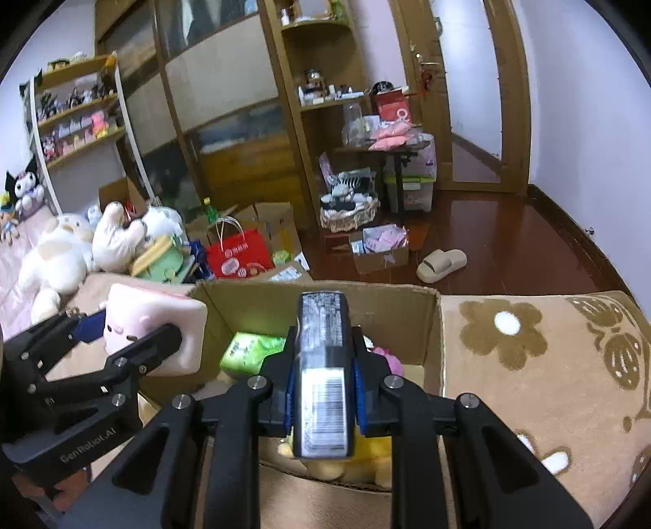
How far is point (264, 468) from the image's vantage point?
7.02 inches

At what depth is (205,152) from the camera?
1.266 metres

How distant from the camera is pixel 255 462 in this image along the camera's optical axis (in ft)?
0.164

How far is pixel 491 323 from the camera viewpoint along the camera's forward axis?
246 mm

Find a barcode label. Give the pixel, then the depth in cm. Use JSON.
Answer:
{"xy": [324, 374], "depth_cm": 8.4}

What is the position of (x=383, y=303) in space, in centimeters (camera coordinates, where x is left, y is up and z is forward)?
(-4.8, -2.7, 19.9)

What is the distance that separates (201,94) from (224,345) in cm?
132.6

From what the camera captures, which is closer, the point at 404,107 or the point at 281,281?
the point at 281,281

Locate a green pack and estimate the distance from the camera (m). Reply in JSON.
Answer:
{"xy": [250, 352], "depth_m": 0.257}

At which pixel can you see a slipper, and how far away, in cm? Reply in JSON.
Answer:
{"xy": [442, 263], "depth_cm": 91.6}

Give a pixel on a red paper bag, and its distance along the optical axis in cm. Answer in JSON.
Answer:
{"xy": [238, 254], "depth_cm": 92.1}

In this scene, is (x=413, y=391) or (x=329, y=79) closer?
(x=413, y=391)

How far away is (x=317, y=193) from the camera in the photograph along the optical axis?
1233mm

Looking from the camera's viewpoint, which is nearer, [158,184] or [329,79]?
[329,79]

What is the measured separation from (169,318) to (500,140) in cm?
201.9

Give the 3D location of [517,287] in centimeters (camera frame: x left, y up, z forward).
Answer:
(-83.0, -7.1, 84.9)

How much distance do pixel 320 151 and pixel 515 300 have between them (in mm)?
1179

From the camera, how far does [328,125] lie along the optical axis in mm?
1190

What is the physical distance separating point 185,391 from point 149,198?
1.721m

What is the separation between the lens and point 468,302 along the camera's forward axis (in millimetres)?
282

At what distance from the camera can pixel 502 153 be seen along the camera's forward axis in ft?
4.306
